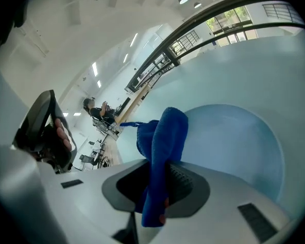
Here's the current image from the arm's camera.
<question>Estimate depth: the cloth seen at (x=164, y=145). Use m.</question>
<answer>0.10</answer>
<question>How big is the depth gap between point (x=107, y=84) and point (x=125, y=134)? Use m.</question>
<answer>4.21</answer>
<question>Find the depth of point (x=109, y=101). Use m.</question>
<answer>4.99</answer>
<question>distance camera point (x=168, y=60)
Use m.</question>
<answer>2.67</answer>
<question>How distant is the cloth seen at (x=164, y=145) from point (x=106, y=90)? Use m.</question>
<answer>6.09</answer>
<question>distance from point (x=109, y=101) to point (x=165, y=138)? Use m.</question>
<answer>5.94</answer>
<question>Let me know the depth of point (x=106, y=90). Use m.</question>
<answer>4.75</answer>
